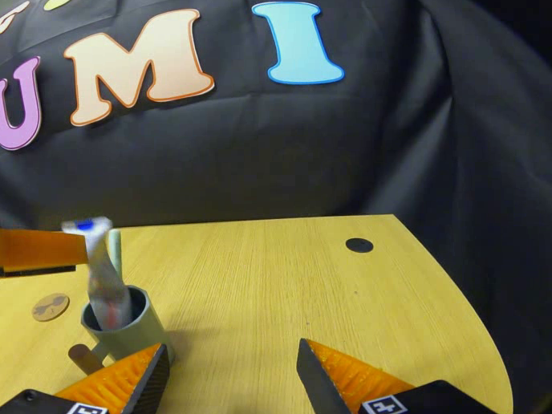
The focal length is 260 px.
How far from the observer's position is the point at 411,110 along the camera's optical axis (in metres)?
0.590

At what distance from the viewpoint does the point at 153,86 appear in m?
0.506

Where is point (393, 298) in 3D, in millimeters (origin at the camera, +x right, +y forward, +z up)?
(184, 338, -148)

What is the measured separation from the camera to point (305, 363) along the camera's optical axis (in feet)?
0.411

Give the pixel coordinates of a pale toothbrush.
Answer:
(115,253)

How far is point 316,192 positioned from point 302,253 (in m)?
0.230

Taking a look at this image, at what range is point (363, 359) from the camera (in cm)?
23.5

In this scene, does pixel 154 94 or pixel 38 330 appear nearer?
pixel 38 330

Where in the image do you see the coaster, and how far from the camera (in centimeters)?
(50, 306), 27.0 centimeters

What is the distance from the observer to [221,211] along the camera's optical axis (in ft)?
2.108

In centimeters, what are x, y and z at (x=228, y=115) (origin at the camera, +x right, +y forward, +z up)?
(-10.2, 55.7, 24.3)

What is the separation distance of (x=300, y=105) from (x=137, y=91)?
0.391m

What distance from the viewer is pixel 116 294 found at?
175 millimetres

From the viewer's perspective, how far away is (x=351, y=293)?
0.355m

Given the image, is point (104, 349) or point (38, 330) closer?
point (104, 349)

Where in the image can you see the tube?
(104, 285)

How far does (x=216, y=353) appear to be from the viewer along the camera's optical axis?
9.56 inches

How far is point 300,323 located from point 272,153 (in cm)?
43.6

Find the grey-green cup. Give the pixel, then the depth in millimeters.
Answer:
[131, 333], 172 millimeters

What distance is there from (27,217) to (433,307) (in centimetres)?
108.1

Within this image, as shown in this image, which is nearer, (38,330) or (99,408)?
(99,408)
